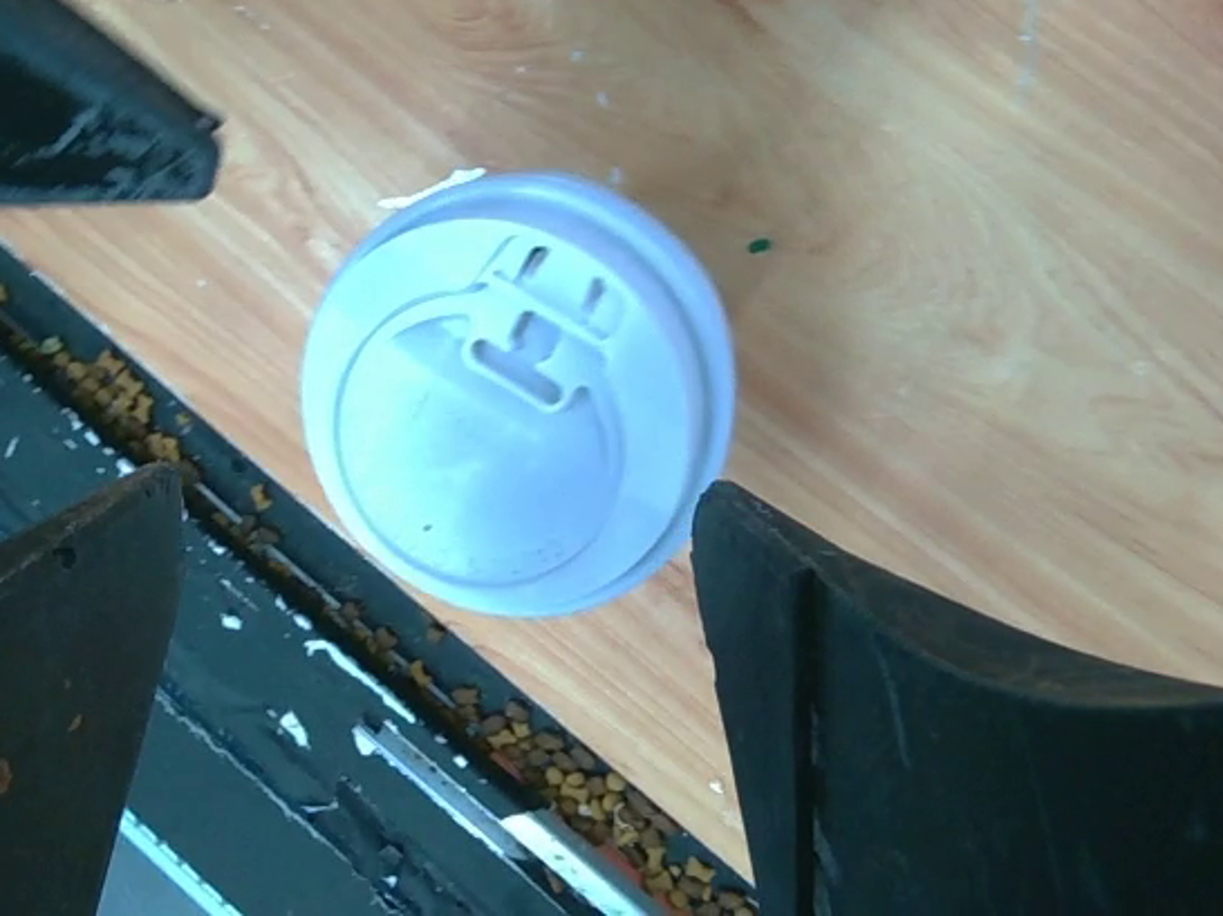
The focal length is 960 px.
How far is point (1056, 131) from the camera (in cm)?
23.6
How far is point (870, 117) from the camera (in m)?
0.25
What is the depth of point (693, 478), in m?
0.18
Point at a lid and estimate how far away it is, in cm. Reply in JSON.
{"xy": [520, 354], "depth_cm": 18.0}
